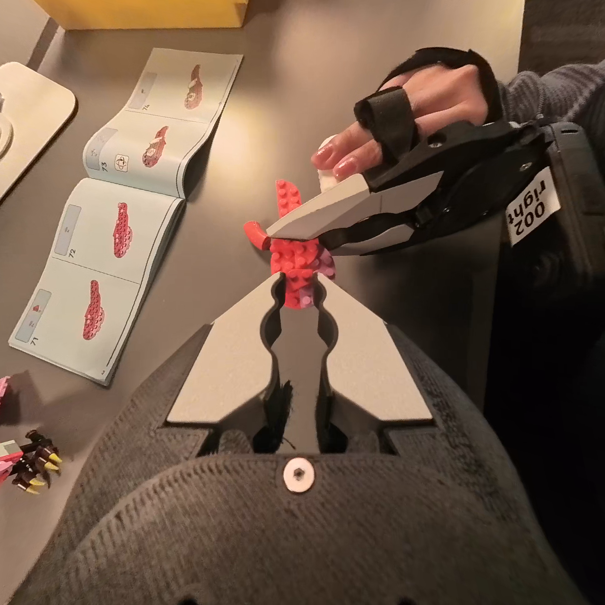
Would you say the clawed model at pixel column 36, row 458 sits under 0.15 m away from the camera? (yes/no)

No.

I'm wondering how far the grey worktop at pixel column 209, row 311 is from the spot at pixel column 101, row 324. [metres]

That's roughly 0.111 m.

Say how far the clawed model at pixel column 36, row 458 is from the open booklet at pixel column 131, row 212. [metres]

Estimated: 0.236 m.

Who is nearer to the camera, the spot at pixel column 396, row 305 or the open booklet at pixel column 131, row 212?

The spot at pixel column 396, row 305 sits closer.

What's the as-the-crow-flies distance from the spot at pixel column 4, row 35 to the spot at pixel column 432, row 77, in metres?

0.606 m

